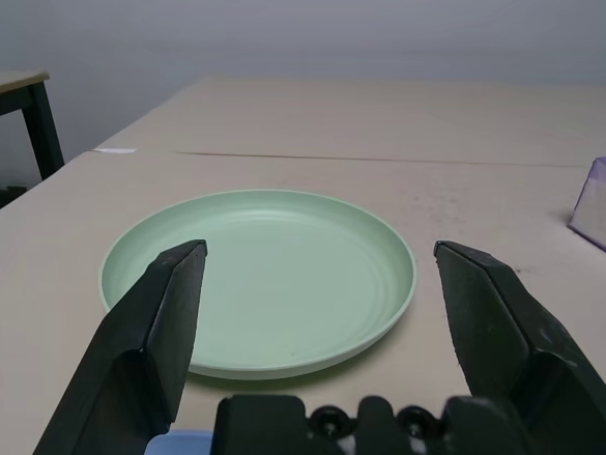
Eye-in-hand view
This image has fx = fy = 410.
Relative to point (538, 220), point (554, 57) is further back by 656mm.
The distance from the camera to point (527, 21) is 989mm.
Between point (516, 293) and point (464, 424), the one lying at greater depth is point (516, 293).
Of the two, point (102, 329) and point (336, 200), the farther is point (336, 200).
